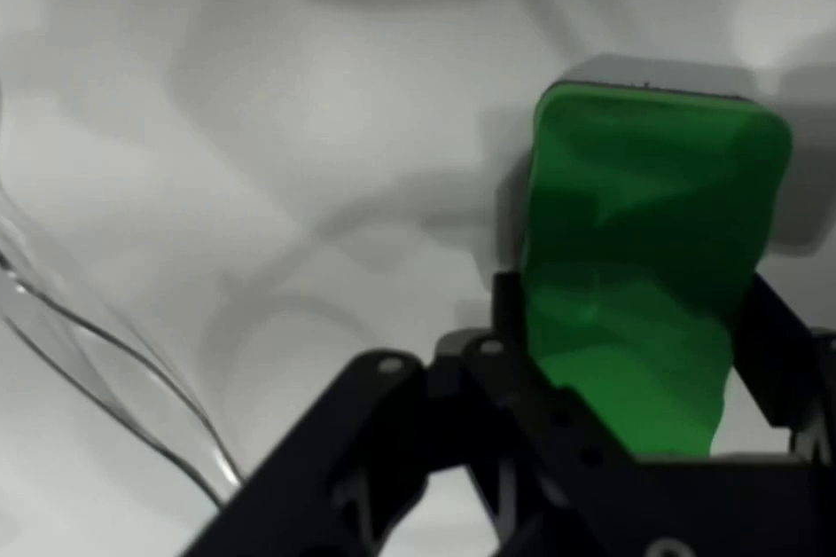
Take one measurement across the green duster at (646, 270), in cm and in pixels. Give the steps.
Actual size ~ 5.3 cm
Edge pixels: (521, 256), (749, 283)
Size in pixels = sqrt((749 - 521)**2 + (283 - 256)**2) = 230 px
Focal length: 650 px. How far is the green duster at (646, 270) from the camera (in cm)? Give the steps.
Depth = focal length * actual size / size in pixels = 650 * 5.3 / 230 = 15.0 cm
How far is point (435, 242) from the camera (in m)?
0.177
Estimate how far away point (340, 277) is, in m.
0.183
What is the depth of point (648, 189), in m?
0.145
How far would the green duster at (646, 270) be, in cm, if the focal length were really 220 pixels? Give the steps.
Depth = focal length * actual size / size in pixels = 220 * 5.3 / 230 = 5.1 cm
